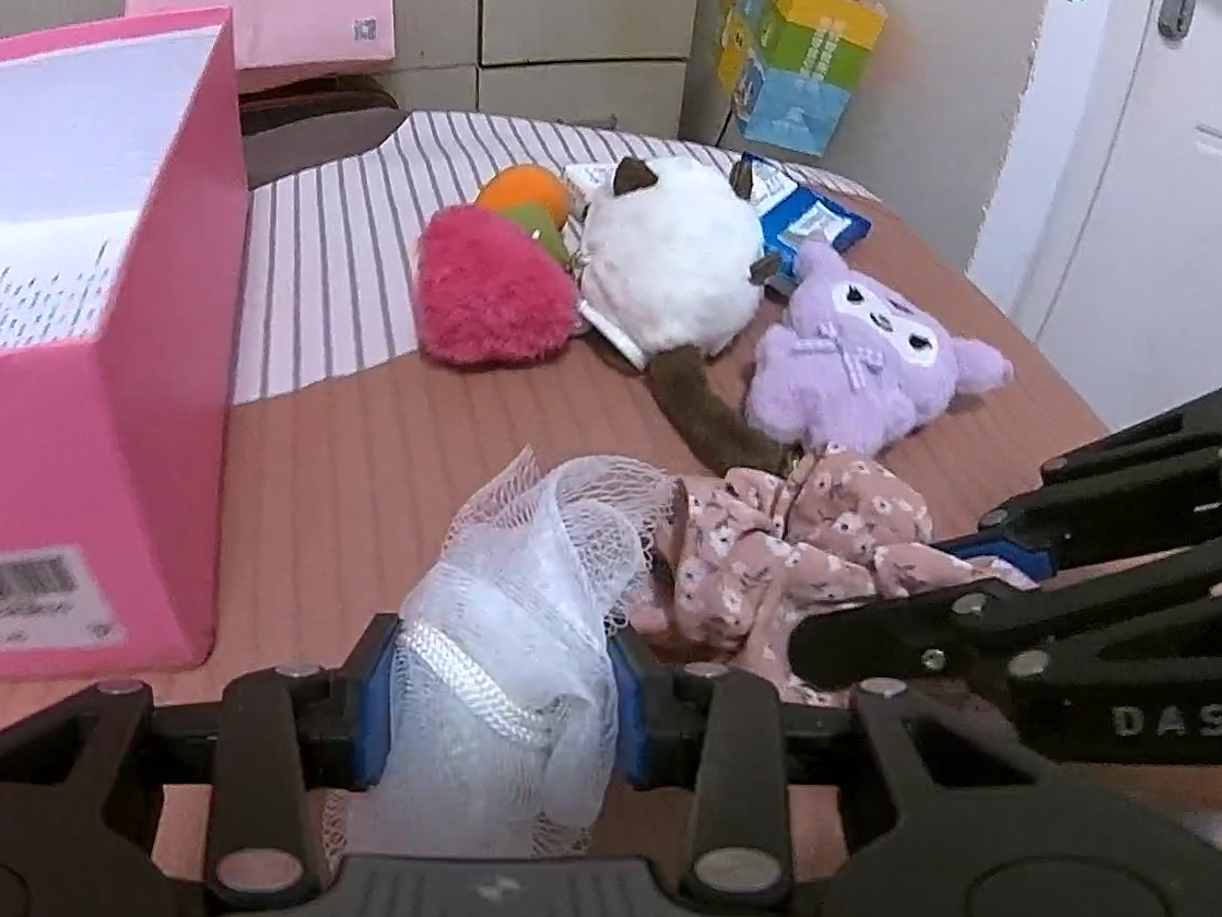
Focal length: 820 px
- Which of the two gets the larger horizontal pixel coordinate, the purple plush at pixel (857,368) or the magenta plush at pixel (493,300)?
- The purple plush
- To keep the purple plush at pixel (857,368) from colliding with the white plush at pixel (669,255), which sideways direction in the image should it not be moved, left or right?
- Left
